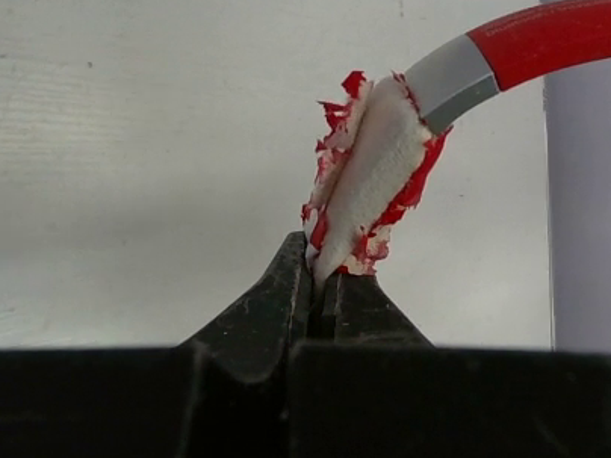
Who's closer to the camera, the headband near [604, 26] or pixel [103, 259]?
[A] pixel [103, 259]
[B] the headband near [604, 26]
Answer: B
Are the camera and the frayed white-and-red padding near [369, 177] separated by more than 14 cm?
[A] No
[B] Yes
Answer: A
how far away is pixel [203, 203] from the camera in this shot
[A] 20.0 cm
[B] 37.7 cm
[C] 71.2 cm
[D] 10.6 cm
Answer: B
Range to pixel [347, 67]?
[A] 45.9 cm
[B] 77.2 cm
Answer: A
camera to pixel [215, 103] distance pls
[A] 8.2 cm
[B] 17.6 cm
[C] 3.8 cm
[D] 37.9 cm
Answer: D
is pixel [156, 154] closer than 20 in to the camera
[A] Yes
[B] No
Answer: A
